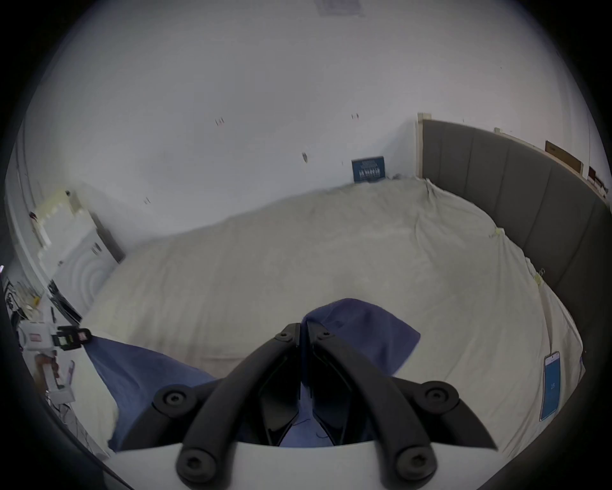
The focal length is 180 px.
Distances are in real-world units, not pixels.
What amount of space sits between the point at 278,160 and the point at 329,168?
248 millimetres

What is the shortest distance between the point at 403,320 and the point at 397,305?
0.113 ft

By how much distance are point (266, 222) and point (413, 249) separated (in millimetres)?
540

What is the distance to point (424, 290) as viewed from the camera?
0.32 meters

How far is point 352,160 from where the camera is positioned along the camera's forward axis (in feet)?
2.67

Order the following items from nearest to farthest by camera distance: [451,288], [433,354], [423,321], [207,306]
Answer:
[433,354] → [423,321] → [451,288] → [207,306]

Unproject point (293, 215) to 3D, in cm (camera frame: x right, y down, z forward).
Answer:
(-5.3, -11.9, 70.8)

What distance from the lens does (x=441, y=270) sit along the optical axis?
0.34 m

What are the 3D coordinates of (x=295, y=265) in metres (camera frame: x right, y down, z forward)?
(-0.029, 0.053, 0.481)

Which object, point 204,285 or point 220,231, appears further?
point 220,231

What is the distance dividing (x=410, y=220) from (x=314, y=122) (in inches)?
23.06

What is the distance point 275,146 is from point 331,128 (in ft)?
0.89

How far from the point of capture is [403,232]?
473 mm

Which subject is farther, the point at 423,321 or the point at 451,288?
the point at 451,288

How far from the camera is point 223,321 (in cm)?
38.4

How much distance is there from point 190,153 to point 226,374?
0.92m

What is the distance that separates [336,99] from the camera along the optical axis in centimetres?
62.9

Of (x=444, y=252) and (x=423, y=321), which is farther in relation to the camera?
(x=444, y=252)

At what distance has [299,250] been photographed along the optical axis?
20.73 inches

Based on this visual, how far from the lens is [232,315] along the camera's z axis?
393mm

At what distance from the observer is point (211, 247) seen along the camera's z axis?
26.39 inches

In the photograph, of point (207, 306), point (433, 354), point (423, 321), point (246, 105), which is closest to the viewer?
point (433, 354)

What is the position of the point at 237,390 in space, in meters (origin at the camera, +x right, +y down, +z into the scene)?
(-0.023, 0.049, 0.045)
